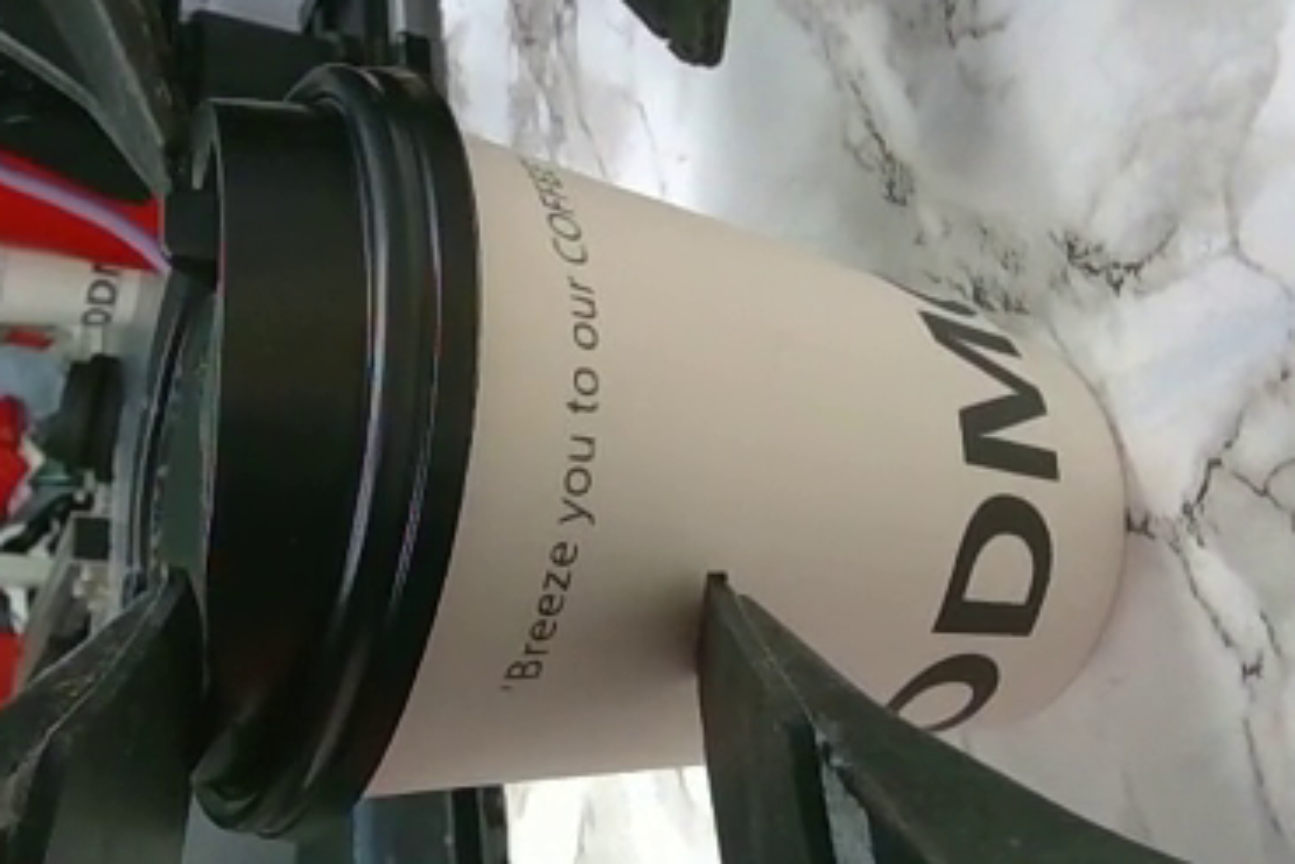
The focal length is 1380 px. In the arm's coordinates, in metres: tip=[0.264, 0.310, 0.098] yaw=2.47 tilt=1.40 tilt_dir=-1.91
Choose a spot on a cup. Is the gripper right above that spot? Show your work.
Cup: pixel (481, 400)
Where the gripper would land: (1000, 672)
Error right in the image ≈ 0.022 m, after correcting for the viewing angle (in raw pixels, the point is left of the landing spot)
Error up in the image ≈ 0.017 m
Image right, in the arm's axes = (cos(yaw), sin(yaw)) = (cos(2.47), sin(2.47)) = (-0.783, 0.622)
Image up, in the arm's axes = (-sin(yaw), cos(yaw)) = (-0.622, -0.783)
Move = error right × image right + error up × image up = 0.022 × (-0.783, 0.622) + 0.017 × (-0.622, -0.783) = (-0.028, 0.000) m
New position = tip + move = (0.264, 0.310) + (-0.028, 0.000) = (0.236, 0.310) m
Distance to move = √((-0.028)² + 0.000²) = 0.028 m
Lined up (within 0.02 m)? 0.028 ≥ 0.02, so no
